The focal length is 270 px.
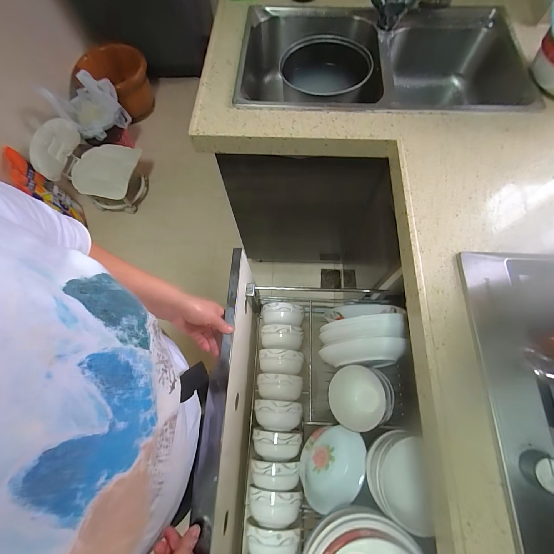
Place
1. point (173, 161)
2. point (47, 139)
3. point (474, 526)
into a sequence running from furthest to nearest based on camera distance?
point (173, 161) > point (47, 139) > point (474, 526)

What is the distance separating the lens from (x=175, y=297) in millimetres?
431

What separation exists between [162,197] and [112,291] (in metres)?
1.454

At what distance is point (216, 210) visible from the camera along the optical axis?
1.421 m

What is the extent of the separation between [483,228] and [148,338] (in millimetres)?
570

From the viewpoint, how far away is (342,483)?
0.590 metres

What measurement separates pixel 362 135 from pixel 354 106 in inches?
3.46

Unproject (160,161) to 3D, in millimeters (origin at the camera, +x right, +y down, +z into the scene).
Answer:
(-682, -677, 1576)

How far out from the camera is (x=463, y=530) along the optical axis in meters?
0.341

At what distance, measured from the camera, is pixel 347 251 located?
1.235 meters

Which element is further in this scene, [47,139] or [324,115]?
[47,139]

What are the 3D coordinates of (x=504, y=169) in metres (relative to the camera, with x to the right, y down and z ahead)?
(0.458, -0.216, 0.539)

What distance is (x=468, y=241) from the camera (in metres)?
0.481

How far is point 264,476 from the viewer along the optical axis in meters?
0.538

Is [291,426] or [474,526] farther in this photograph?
[291,426]

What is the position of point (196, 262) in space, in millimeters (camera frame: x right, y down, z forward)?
(-417, -78, 1407)

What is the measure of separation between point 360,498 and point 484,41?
120.6cm

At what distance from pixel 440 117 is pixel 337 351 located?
1.853 feet

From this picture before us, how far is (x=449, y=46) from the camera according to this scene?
0.777m

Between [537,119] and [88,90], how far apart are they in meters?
1.861

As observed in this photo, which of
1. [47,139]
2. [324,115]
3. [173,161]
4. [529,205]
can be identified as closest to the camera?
[529,205]

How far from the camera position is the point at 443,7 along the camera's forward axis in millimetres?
755

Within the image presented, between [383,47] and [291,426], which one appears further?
[383,47]
